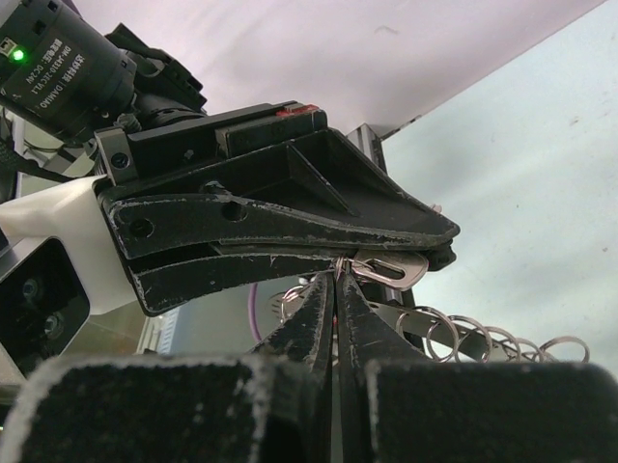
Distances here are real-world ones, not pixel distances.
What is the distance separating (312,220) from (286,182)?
38 millimetres

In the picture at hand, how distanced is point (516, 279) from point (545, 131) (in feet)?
0.636

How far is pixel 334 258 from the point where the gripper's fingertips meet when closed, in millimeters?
12

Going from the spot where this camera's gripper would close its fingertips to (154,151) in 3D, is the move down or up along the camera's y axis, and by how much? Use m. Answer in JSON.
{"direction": "up", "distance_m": 0.049}

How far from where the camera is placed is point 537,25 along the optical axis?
0.601m

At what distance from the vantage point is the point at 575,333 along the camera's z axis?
0.341m

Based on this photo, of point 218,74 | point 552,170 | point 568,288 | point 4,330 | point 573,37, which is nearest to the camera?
point 4,330

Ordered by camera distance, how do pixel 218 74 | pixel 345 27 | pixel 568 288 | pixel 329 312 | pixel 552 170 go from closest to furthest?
pixel 329 312 → pixel 568 288 → pixel 552 170 → pixel 345 27 → pixel 218 74

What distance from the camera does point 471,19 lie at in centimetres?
60.0

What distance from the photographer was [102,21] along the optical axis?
622mm

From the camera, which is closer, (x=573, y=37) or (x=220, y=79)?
(x=573, y=37)

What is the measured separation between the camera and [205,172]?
0.164m

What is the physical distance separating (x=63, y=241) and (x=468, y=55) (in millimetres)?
653

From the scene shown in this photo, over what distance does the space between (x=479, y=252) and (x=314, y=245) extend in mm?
346

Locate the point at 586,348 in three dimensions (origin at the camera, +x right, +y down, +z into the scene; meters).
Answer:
(0.232, 0.098, 0.328)

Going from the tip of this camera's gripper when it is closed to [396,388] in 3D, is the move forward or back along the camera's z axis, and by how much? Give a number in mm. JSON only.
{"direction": "back", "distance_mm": 117}

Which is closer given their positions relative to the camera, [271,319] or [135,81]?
[135,81]

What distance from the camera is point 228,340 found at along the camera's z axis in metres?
0.677

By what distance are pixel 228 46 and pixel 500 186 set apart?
0.450 m

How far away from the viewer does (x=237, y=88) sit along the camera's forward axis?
695 mm

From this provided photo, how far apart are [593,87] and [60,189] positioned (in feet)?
1.764

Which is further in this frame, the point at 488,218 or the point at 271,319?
the point at 271,319

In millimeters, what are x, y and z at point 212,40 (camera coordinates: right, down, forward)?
(-144, -289, 637)

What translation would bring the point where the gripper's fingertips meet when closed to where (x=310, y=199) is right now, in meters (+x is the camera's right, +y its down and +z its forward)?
(-0.009, -0.031, 0.022)

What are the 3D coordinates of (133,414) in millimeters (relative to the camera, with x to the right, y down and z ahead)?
(-13, 14, 33)

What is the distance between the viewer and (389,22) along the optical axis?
60.8 centimetres

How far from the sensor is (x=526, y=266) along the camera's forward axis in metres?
0.402
